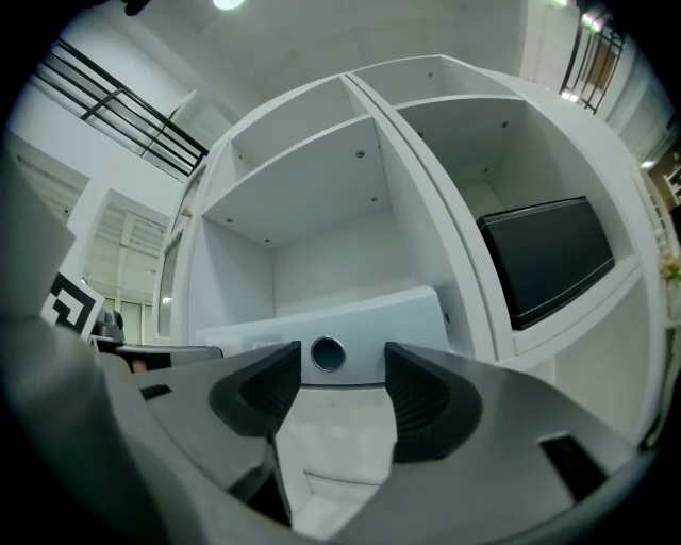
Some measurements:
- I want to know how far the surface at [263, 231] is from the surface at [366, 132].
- 34.0 cm
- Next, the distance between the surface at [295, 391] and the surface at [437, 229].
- I get 15.7 cm.
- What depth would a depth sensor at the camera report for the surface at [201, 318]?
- Roughly 24.2 cm.
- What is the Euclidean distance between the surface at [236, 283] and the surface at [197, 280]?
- About 9.9 cm, straight-line.
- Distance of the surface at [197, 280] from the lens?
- Around 25.5 cm.
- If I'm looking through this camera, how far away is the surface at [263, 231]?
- Roughly 40.4 cm.
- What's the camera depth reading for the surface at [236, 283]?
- It's 34.7 cm away.
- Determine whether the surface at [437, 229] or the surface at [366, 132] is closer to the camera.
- The surface at [437, 229].
